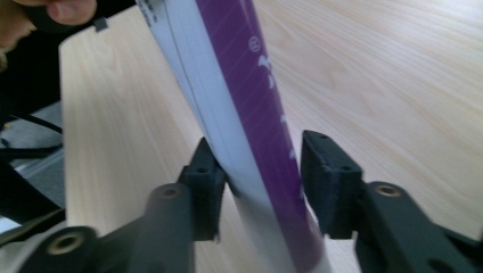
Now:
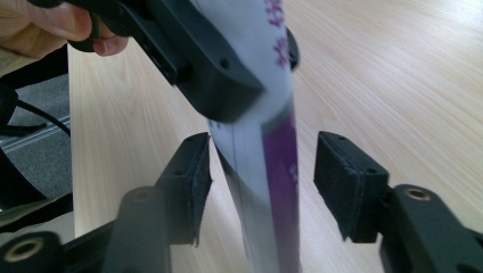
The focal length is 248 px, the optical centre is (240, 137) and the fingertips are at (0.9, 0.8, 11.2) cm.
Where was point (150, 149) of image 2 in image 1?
[148, 142]
